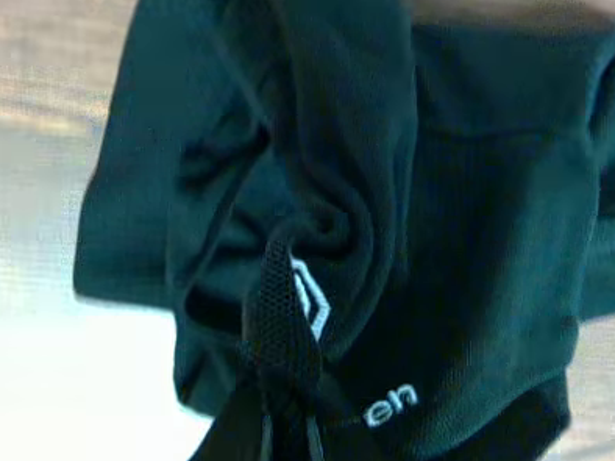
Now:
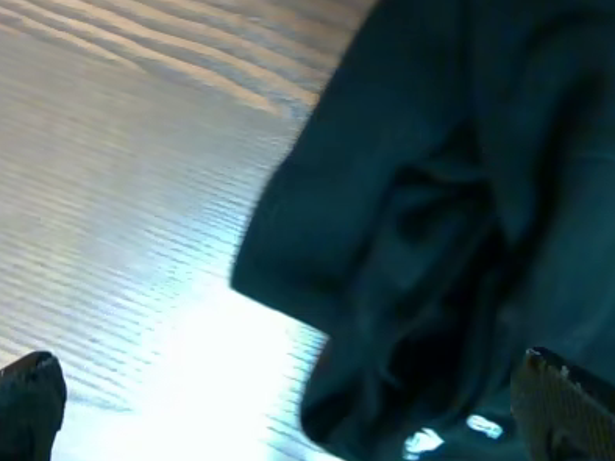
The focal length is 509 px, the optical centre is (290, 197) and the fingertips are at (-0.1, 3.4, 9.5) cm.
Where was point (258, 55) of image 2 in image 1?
[47, 80]
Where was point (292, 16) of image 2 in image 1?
[67, 36]
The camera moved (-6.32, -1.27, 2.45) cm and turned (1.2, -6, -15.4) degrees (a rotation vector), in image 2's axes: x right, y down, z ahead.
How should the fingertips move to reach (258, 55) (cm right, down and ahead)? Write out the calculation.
Match in image 1: (47, 80)
Lens distortion: small
Corrected for the turn = (47, 80) rotated by (-1.2, 6, 15.4) degrees = (146, 45)
Shift in x = 146 - 258 = -112 px
Pixels from centre = 146 - 290 = -144 px
Depth = (focal length × move right - pixels from centre × move ahead) / shift = (509 × (-6.32) - (-144) × 2.45) / (-112) = (-3216.88 - (-352.8)) / (-112) = -2864.08 / (-112) = 25.6 cm
Right of the camera = (x - centre x) × depth / focal length = (258 - 290) × 25.6 / 509 = -1.6 cm
Down from the camera = (y - centre y) × depth / focal length = (55 - 197) × 25.6 / 509 = -7.1 cm
Offset = (right, down, depth) - fingertips = (-1.6, -7.1, 25.6) - (-0.1, 3.4, 9.5) = (-1.5, -10.5, 16.1) cm
Would closing now pinch that exact spot? no
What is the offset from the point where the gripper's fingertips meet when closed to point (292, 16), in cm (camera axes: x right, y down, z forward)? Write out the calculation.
Match in image 1: (67, 36)
Lens distortion: small
Corrected for the turn = (67, 36) rotated by (-1.2, 6, 15.4) degrees = (175, 9)
Shift in x = 175 - 292 = -117 px
Pixels from centre = 175 - 290 = -115 px
Depth = (focal length × move right - pixels from centre × move ahead) / shift = (509 × (-6.32) - (-115) × 2.45) / (-117) = (-3216.88 - (-281.75)) / (-117) = -2935.13 / (-117) = 25.1 cm
Right of the camera = (x - centre x) × depth / focal length = (292 - 290) × 25.1 / 509 = 0.1 cm
Down from the camera = (y - centre y) × depth / focal length = (16 - 197) × 25.1 / 509 = -8.9 cm
Offset = (right, down, depth) - fingertips = (0.1, -8.9, 25.1) - (-0.1, 3.4, 9.5) = (0.2, -12.3, 15.6) cm
Would closing now pinch that exact spot? no
